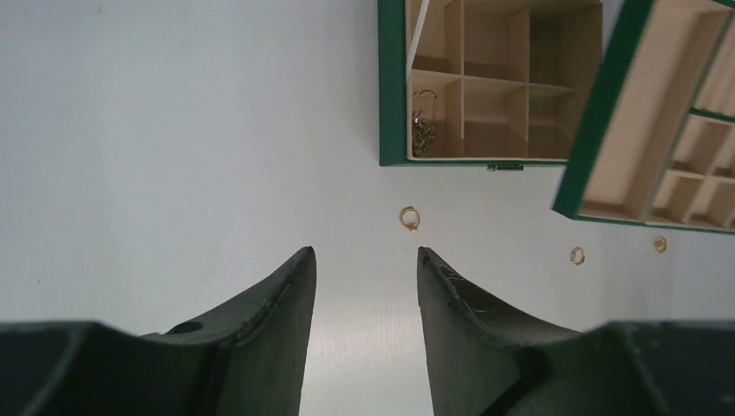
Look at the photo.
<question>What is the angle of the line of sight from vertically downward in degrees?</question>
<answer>19 deg</answer>
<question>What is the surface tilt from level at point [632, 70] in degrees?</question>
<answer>18 deg</answer>
